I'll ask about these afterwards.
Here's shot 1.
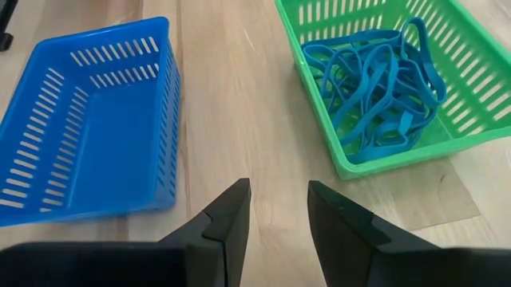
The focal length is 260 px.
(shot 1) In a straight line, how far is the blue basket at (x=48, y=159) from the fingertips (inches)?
About 7.4 inches
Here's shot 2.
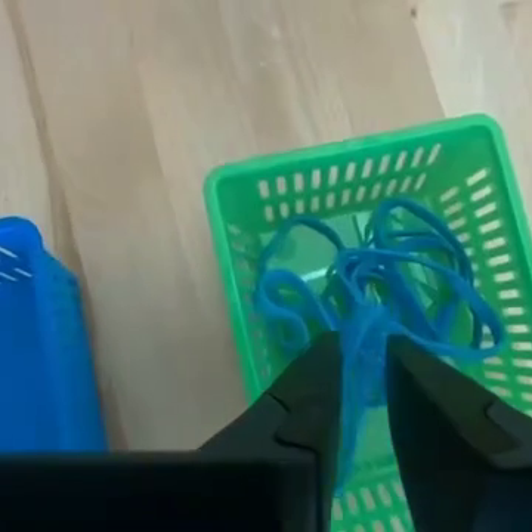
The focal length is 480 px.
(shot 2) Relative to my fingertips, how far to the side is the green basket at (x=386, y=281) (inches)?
Right: 0.7 inches
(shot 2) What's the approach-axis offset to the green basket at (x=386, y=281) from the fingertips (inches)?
About 4.1 inches
